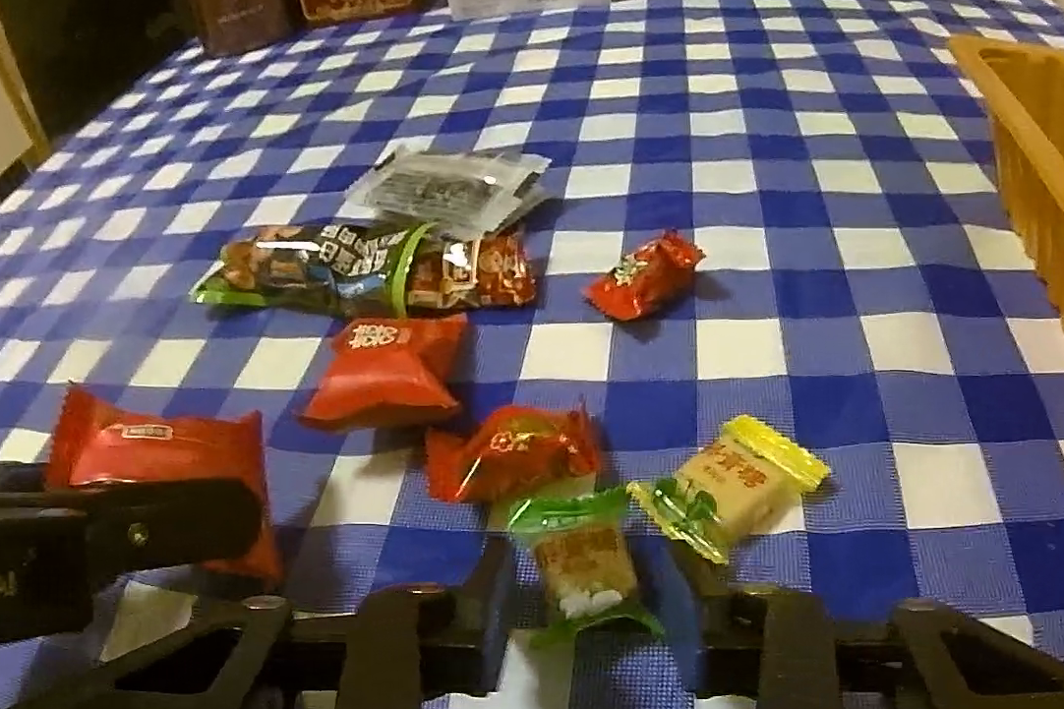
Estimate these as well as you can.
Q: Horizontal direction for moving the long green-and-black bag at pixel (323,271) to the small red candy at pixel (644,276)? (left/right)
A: right
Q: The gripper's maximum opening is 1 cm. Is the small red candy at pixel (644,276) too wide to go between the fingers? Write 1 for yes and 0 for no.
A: 1
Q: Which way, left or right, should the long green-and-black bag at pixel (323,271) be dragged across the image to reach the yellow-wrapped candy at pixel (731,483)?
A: right
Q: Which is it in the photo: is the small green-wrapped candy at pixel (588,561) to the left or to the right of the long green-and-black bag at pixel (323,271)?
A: right
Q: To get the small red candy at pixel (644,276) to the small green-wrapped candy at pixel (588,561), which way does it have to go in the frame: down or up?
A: down
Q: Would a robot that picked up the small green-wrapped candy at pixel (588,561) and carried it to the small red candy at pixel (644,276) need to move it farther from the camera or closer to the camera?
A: farther
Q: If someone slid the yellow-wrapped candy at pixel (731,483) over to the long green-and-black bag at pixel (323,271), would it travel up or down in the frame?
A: up
